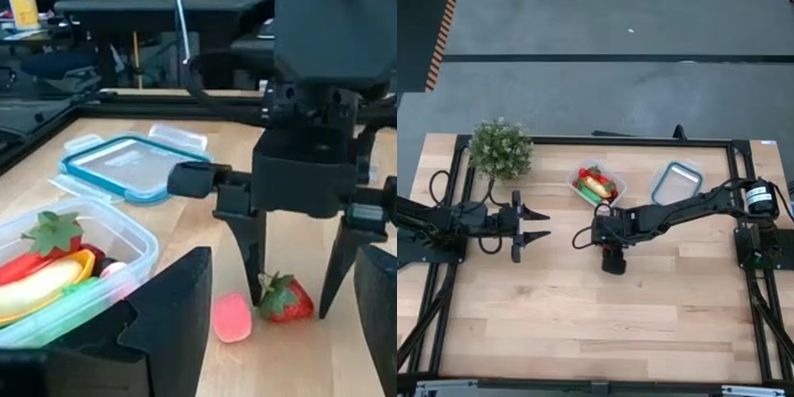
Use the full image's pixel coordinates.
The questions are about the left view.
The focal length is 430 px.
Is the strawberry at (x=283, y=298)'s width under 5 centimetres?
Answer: Yes.
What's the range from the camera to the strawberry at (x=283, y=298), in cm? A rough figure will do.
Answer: 30
